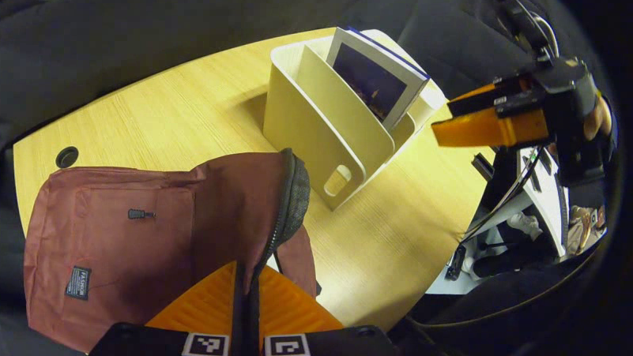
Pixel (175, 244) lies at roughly 25.4 cm from the camera.
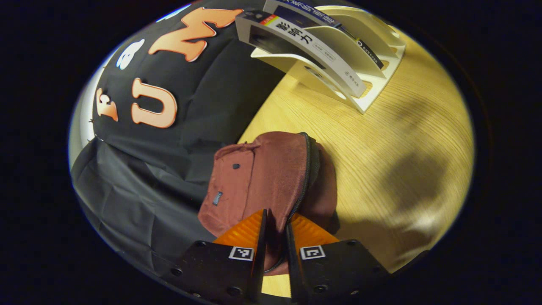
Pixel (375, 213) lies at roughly 10.9 cm from the camera.
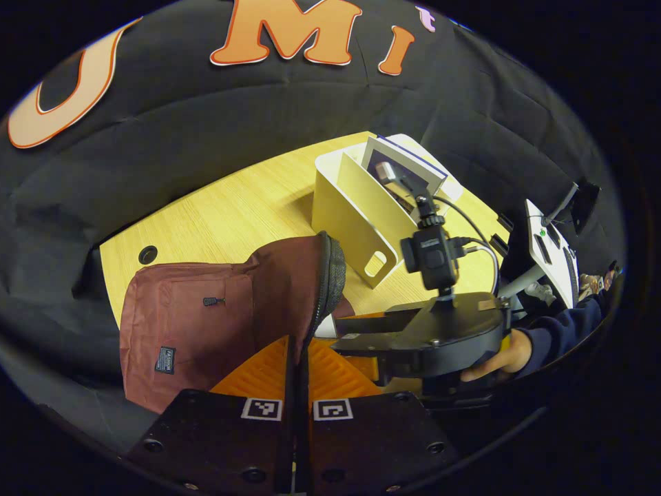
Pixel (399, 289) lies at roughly 45.2 cm from the camera.
